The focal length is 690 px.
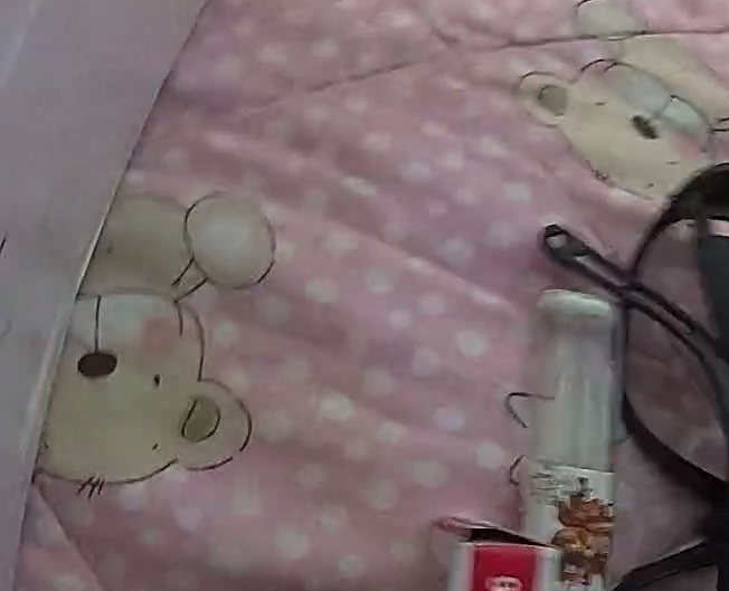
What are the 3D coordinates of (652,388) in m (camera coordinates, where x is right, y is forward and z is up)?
(0.059, 0.132, -0.018)

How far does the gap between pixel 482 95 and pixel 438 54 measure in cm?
1.4

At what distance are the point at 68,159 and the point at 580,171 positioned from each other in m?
0.10

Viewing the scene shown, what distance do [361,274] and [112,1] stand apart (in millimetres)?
68

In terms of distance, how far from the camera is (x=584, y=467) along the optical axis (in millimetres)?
124

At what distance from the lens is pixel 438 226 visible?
136 millimetres

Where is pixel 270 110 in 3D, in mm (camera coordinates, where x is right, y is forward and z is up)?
(-20, 140, 39)

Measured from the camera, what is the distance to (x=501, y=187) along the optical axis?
140mm

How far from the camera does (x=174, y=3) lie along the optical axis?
0.406 feet

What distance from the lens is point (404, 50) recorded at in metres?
0.15

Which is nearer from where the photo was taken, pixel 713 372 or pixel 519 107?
pixel 713 372

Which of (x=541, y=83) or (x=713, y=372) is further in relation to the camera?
(x=541, y=83)

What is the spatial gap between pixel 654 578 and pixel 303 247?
0.10 metres

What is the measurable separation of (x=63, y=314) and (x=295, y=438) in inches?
1.90

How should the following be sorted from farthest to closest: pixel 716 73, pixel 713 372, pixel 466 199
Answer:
pixel 716 73 > pixel 466 199 > pixel 713 372

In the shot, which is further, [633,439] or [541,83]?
[541,83]

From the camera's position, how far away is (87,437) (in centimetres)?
11.7

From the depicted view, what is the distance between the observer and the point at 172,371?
4.81 inches

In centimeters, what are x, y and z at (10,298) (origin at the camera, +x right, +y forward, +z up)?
(-5.1, 9.1, 0.2)

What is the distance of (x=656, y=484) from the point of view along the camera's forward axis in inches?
4.99

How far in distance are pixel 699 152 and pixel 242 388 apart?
118mm

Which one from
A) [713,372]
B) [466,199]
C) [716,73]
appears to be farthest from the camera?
[716,73]

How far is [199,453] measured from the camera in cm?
11.9
